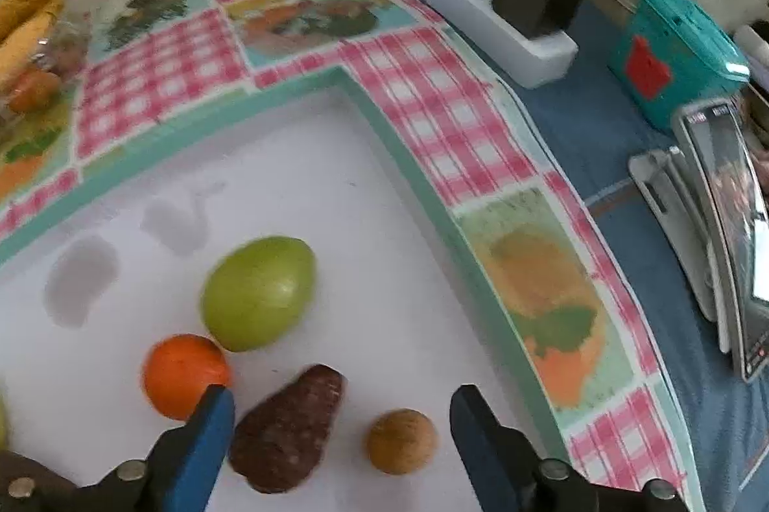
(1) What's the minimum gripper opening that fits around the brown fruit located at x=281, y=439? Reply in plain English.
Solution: Something like 0.030 m.
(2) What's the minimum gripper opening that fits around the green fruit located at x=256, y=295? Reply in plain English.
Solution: Something like 0.050 m.
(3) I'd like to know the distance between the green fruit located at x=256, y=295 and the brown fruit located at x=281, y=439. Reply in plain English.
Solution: Estimated: 0.052 m.
